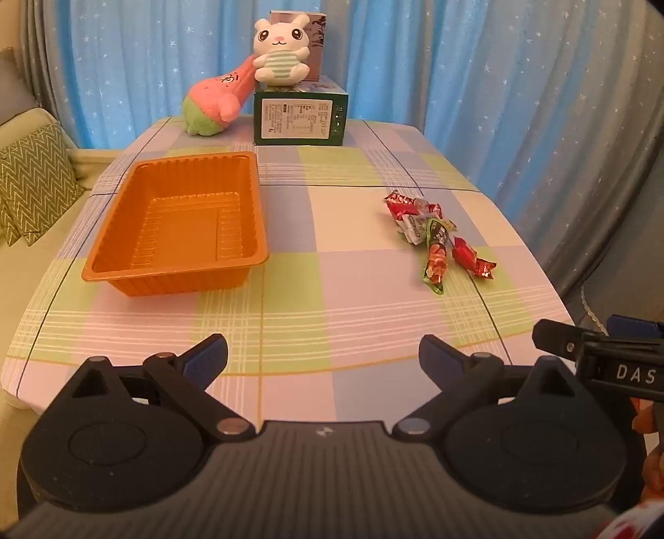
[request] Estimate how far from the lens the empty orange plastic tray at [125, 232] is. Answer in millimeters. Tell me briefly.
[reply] I'd estimate 358 mm.
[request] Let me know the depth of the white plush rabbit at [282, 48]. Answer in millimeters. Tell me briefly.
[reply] It's about 542 mm away.
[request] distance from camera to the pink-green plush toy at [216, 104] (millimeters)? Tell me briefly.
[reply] Roughly 607 mm from the viewpoint.
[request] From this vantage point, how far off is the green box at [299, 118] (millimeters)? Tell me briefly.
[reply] Looks like 619 mm.
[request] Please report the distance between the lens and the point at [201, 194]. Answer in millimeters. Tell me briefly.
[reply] I'd say 487 mm.
